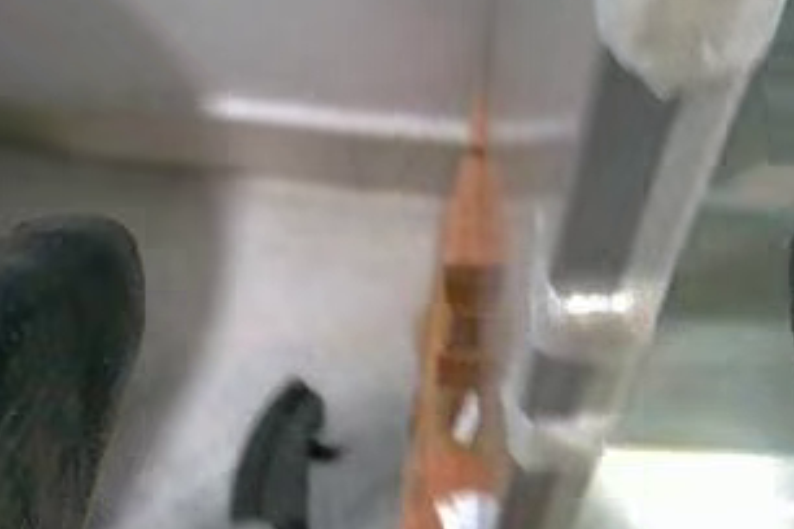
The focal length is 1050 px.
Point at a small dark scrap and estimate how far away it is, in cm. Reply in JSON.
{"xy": [271, 481], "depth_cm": 82.3}
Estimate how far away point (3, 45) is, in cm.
89.0
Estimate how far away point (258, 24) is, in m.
0.846
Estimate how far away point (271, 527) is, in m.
0.808
